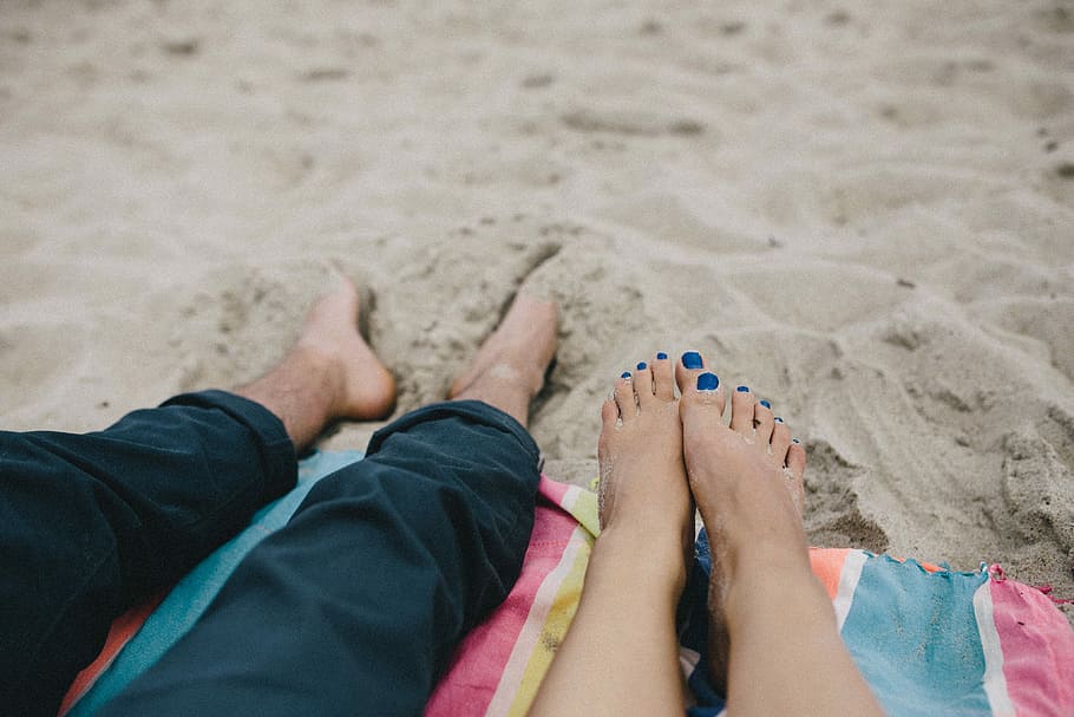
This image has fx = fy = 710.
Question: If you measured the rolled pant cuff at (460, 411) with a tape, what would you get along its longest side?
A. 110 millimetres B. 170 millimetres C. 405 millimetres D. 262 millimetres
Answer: B. 170 millimetres

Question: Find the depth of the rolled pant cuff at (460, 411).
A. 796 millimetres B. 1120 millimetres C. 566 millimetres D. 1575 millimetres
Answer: A. 796 millimetres

